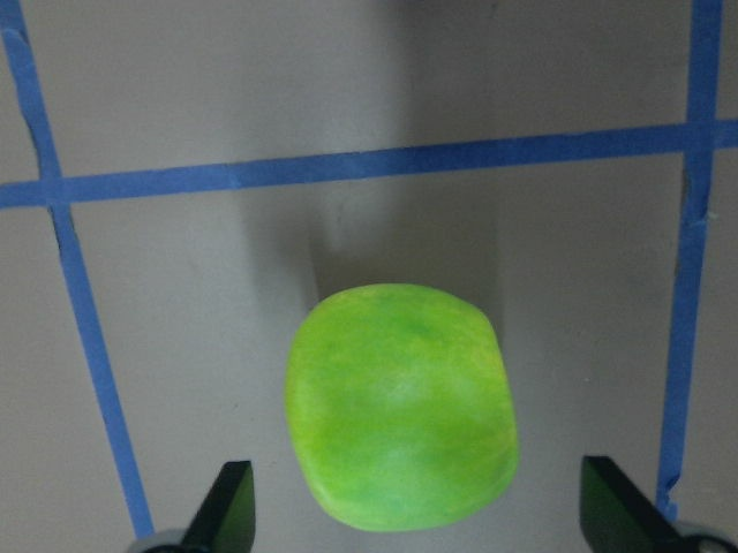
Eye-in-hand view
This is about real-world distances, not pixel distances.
- Calculate the distance from point (182,115) to point (326,485). Tell me briefly.
- ~132 mm
- Is point (212,427) less than 500 mm out from the lens?
- Yes.
- Estimate the real-world distance between point (212,427) and point (616,207). Answer in a sentence.
- I get 182 mm.
- By what amount is point (521,467) deeper than point (326,485)? Tell me briefly.
- Roughly 80 mm.
- Now find how far point (411,36) is from point (240,515). Tell me briefly.
- Straight line: 151 mm.
- How far is point (411,36) from me, looking through this camera? Answer in a sentence.
- The camera is 176 mm from point (411,36).
- Let me know the depth of point (240,515). Tell me briefly.
- Looks like 126 mm.
- Guess how far point (182,115) is from the lens. Tell me briefly.
- About 186 mm from the camera.
